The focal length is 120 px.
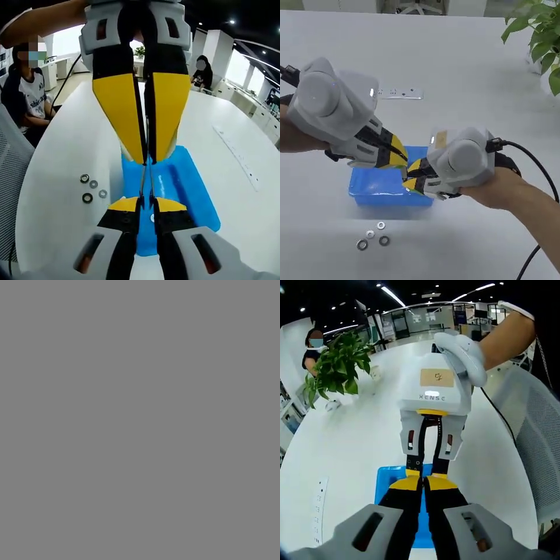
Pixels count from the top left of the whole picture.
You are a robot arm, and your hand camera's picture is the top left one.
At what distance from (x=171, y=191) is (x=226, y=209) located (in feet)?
0.436

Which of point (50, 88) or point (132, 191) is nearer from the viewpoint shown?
point (132, 191)

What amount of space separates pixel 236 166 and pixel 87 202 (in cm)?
38.6

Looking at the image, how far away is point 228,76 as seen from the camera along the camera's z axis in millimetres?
3293

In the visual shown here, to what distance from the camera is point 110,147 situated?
10.77 inches

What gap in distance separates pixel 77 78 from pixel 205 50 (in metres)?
4.405

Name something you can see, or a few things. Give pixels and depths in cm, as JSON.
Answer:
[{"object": "container", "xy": [188, 192], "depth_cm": 19.3}]

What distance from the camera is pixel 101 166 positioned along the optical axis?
233mm

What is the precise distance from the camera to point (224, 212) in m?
0.174

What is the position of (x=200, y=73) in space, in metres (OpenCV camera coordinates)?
(1.065, -1.210, 1.779)

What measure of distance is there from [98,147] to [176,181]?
0.180 metres

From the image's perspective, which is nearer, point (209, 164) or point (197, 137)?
point (209, 164)

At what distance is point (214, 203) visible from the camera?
19.2 cm

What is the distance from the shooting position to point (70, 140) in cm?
27.0

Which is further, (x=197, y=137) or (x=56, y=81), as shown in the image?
(x=56, y=81)

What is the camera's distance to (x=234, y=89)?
6.952ft

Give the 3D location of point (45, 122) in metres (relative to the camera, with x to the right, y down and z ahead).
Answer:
(-0.609, -0.116, 0.613)

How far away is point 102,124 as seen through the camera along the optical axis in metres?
0.334
